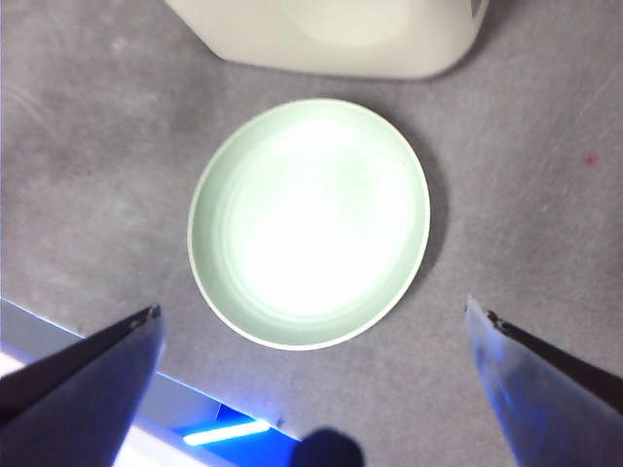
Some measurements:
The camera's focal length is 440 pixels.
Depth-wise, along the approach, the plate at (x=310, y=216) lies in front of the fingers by 224 mm.
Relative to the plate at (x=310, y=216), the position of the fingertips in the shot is lower.
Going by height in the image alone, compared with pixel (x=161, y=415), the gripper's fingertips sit higher.
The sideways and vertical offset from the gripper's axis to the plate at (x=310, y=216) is 7 mm to the left and 45 mm down.
